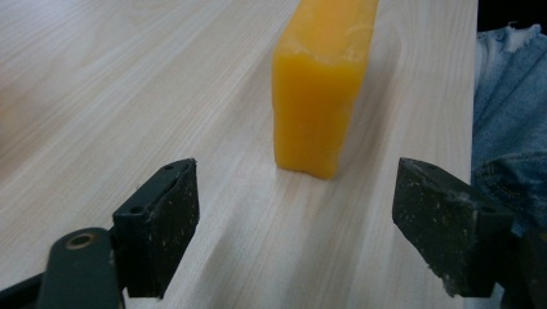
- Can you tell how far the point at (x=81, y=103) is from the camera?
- approximately 6.5 inches
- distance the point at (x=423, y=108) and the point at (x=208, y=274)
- approximately 6.0 inches
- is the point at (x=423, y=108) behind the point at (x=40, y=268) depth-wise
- yes
